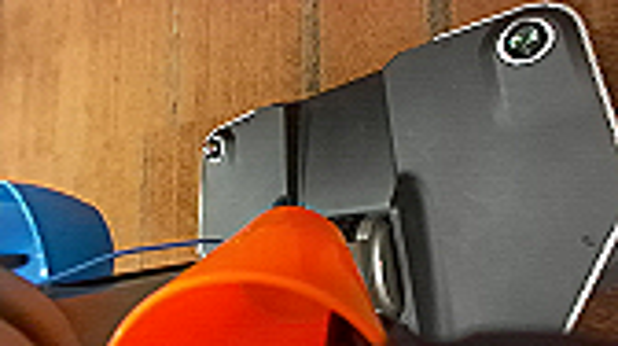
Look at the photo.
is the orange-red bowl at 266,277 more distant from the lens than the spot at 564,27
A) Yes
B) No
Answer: B) No
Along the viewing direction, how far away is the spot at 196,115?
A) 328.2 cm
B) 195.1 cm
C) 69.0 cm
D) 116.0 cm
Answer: D) 116.0 cm
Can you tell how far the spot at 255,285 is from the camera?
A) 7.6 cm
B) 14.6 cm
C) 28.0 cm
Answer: B) 14.6 cm
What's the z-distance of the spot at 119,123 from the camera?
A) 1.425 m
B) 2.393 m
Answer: A) 1.425 m
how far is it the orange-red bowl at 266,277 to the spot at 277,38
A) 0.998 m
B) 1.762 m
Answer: A) 0.998 m
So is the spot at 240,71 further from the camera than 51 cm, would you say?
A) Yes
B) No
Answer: A) Yes
